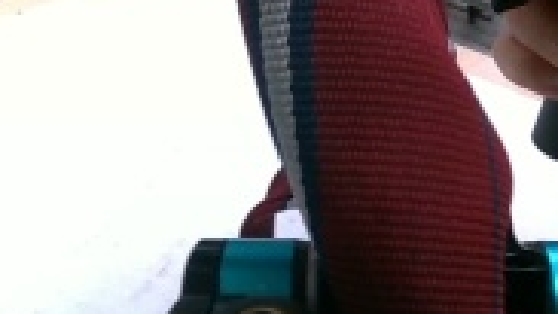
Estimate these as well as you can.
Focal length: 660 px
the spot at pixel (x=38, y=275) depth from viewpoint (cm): 29.8
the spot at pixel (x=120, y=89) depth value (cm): 44.2
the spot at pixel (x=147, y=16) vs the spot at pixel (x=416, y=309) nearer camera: spot at pixel (x=416, y=309)
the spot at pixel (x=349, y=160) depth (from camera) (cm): 6.9
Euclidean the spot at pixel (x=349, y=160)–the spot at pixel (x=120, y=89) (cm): 39.1
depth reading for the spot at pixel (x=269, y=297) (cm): 8.5
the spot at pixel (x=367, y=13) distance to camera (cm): 6.9
